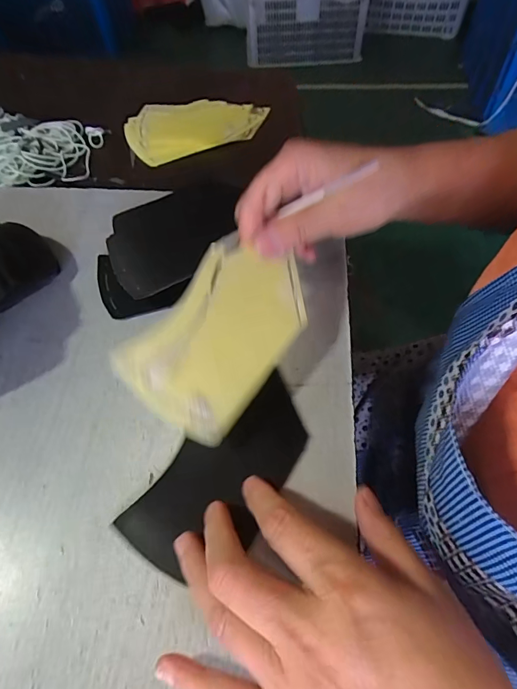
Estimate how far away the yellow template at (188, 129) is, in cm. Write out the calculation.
Endpoints: (129, 148), (269, 107)
True span ≈ 17.5 cm
Span in pixels = sqrt((269 - 129)^2 + (148 - 107)^2) = 146 px
Focal length ≈ 420 px
Depth = focal length * true span / span in pixels = 420 * 17.5 / 146 = 50.3 cm
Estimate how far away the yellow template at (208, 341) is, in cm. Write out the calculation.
Endpoints: (290, 258), (167, 422)
True span ≈ 12.6 cm
Span in pixels = sqrt((290 - 167)^2 + (422 - 258)^2) = 205 px
Depth = focal length * true span / span in pixels = 420 * 12.6 / 205 = 25.8 cm
